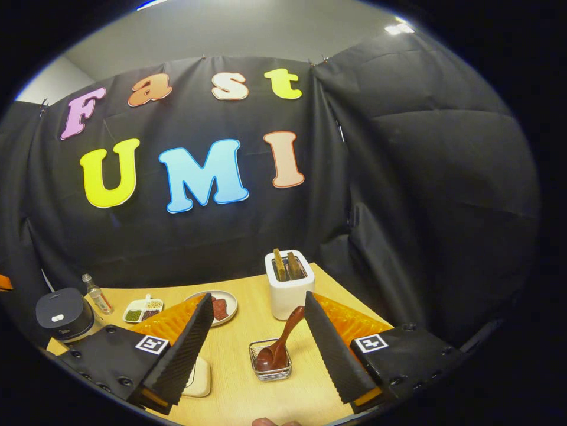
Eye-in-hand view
**Question:** How far is the wooden spoon at (287,331) from me, looking through this camera? In inches, please. Just the number.
**Answer:** 11.9

**Question:** Who's closer to the camera, the table at (233,349) or the spot at (299,248)?
**Answer:** table at (233,349)

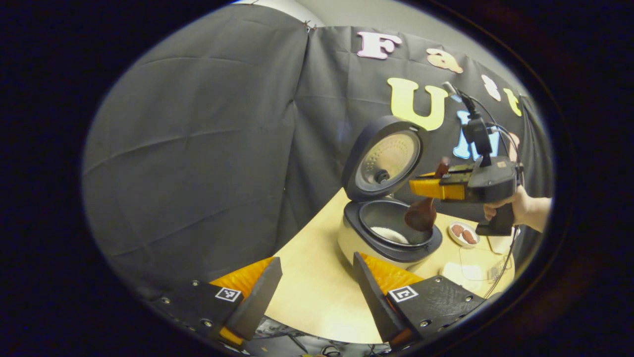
**Question:** How far is the wooden spoon at (420,214) from me, looking through this camera? In inches, please. Just the number.
**Answer:** 12.7

**Question:** Who's closer to the camera, the rice cooker at (389,218) or the spot at (425,230)?
**Answer:** spot at (425,230)

